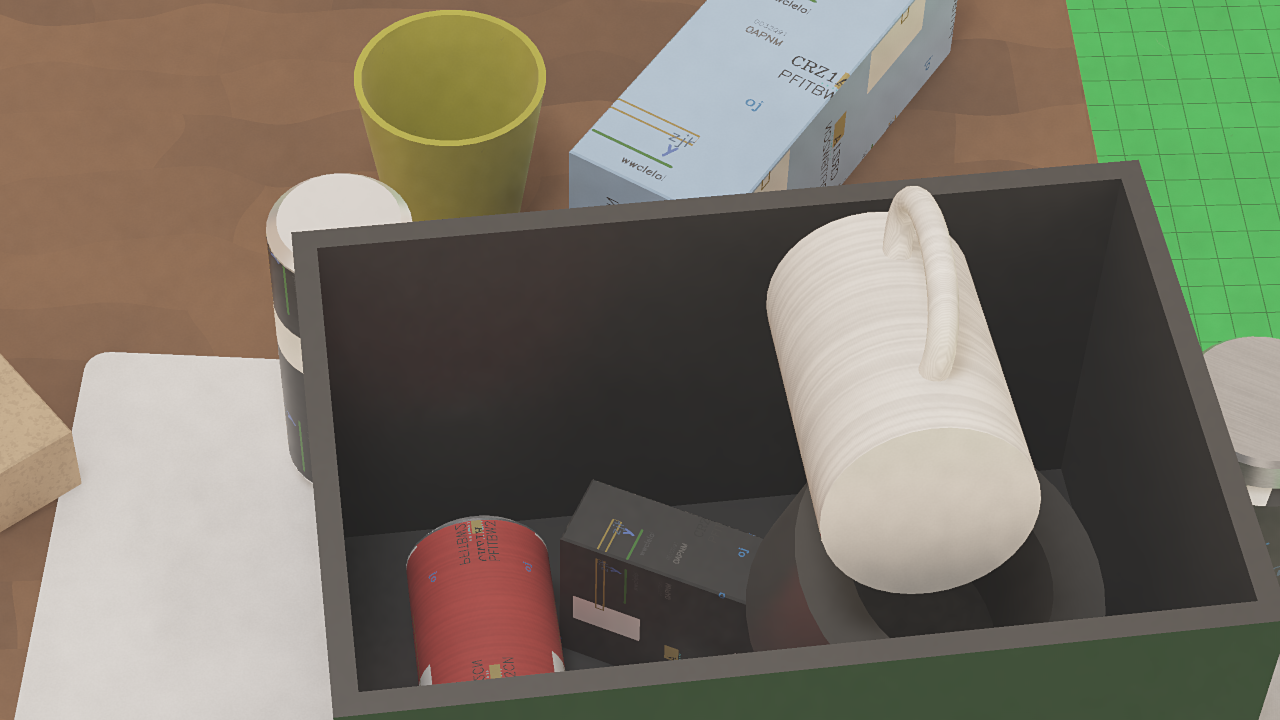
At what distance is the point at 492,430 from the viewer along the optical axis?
1.144 meters

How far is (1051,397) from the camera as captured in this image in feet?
3.856

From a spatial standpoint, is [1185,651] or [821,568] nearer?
[1185,651]

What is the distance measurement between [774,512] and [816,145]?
16.2cm

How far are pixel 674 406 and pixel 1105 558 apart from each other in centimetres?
17.2

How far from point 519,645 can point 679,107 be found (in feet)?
0.857

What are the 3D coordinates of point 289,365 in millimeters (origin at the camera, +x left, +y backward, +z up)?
(131, -1149, -2)

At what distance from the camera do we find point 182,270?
4.179 ft

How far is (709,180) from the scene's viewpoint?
121.8 cm

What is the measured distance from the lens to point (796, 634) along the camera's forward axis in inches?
40.81

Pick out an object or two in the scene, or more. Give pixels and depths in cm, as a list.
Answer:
- cup (447,100): 128.6 cm

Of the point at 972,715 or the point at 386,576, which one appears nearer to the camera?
the point at 972,715

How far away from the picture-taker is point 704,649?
111.4 centimetres

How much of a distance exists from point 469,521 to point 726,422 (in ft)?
0.354

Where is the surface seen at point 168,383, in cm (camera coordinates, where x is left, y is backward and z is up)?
(18.9, -123.3, -0.9)

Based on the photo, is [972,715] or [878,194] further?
[878,194]

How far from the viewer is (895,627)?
1.161 meters

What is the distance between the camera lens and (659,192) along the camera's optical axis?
3.980ft
